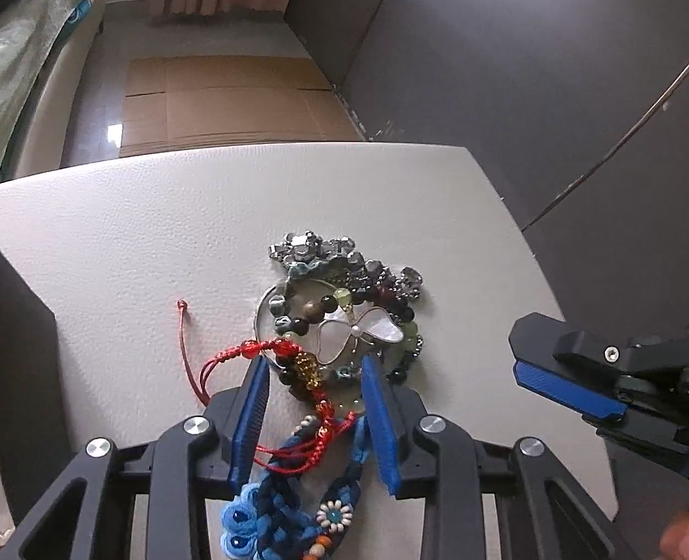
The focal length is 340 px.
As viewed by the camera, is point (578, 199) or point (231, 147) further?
point (578, 199)

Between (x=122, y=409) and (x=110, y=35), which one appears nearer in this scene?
(x=122, y=409)

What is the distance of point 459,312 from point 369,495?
11.5 cm

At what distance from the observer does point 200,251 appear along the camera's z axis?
0.151 m

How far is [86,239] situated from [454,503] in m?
0.176

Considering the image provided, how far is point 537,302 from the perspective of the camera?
227 mm

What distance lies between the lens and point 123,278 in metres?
0.130

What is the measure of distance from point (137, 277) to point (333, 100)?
1075 mm

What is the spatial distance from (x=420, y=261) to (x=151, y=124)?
85.1cm

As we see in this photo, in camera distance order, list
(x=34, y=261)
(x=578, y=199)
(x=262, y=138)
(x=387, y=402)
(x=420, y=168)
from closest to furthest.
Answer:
(x=387, y=402) < (x=34, y=261) < (x=420, y=168) < (x=578, y=199) < (x=262, y=138)

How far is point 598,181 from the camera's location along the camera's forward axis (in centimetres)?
43.4

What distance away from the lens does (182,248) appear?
0.148 metres

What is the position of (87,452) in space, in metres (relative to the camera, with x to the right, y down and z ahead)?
(-0.060, 0.042, 0.055)

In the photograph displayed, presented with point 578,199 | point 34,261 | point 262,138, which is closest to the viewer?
point 34,261

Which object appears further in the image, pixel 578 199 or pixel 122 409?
pixel 578 199

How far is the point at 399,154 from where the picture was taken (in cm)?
24.1

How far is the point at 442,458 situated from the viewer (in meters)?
0.066

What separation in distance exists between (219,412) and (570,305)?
25.25 inches

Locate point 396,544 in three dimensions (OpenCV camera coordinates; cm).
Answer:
(2.7, 12.3, 12.0)

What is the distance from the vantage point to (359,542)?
116 mm

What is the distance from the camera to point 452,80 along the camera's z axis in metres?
0.646

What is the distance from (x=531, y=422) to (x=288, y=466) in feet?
0.512

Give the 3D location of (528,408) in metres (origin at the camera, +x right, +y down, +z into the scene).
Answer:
(0.120, 0.082, 0.183)
